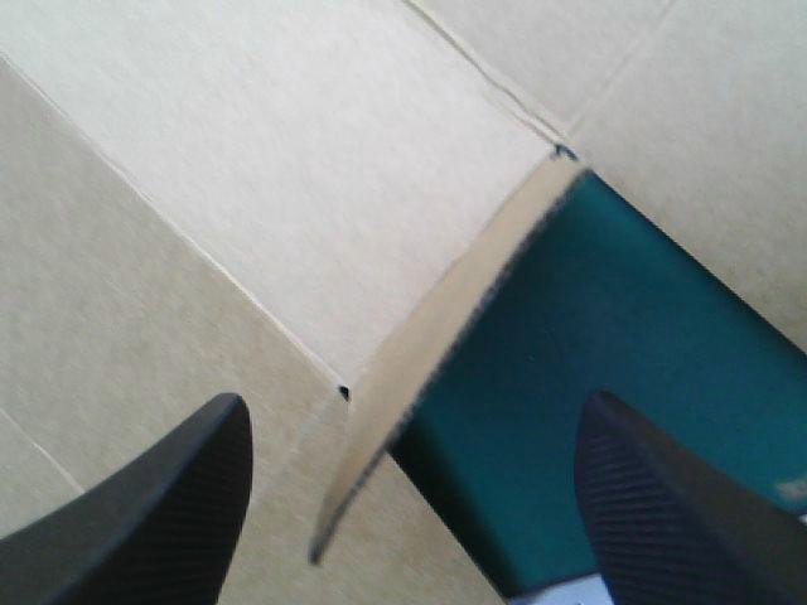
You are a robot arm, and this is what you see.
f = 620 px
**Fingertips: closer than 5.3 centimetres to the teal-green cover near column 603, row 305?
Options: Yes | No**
No

